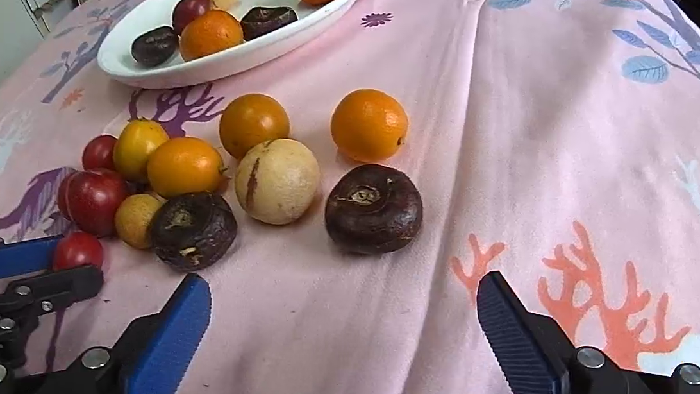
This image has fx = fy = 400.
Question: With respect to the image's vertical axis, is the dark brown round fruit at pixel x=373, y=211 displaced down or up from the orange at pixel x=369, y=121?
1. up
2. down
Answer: 2.

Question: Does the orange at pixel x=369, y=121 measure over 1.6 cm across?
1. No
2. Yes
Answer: 2.

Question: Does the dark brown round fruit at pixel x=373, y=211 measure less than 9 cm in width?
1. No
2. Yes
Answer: 2.

